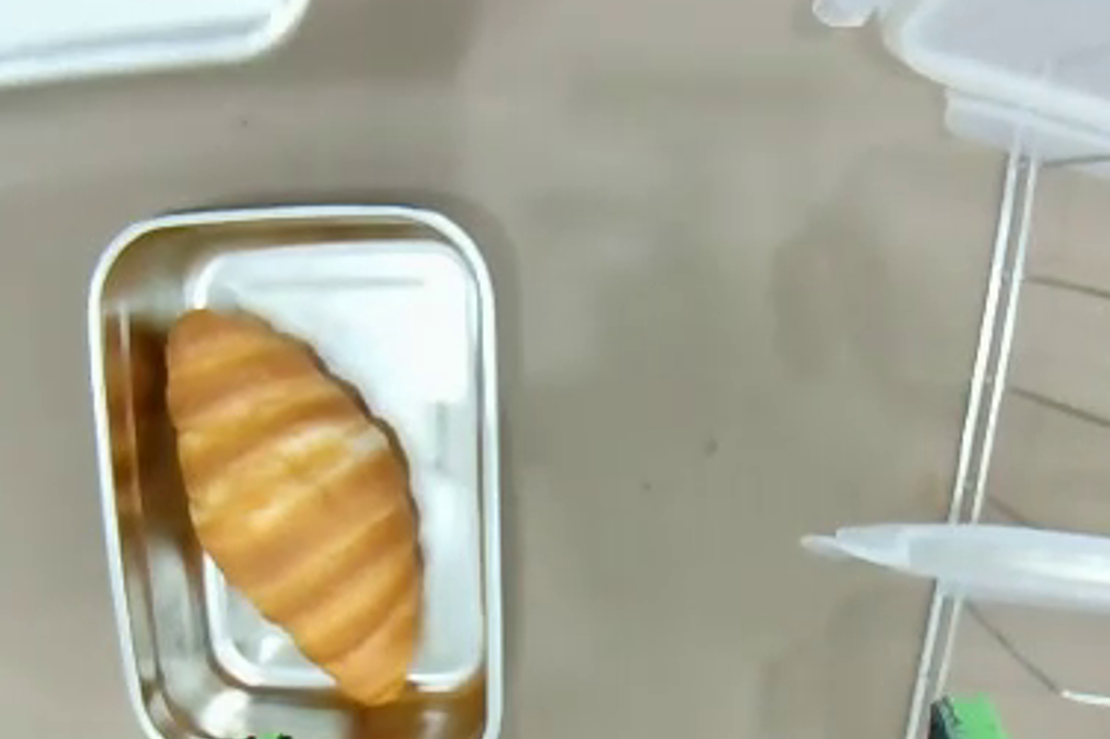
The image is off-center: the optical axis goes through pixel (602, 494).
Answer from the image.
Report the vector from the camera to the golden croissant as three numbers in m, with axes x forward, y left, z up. [0.327, 0.095, 0.006]
